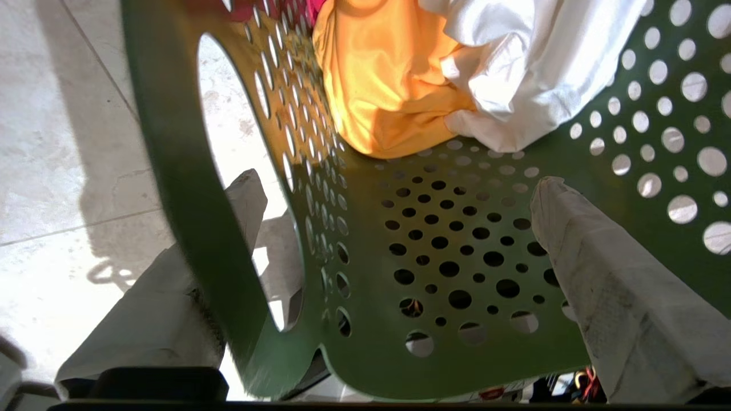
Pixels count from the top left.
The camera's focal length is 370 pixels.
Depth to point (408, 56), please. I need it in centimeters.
31.8 centimeters
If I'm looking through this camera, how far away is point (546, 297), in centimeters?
24.6 centimeters
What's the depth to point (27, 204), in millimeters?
465 millimeters
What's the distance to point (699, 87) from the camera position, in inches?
8.9 inches
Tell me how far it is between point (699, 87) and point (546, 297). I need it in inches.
6.2 inches
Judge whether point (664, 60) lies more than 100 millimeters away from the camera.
yes
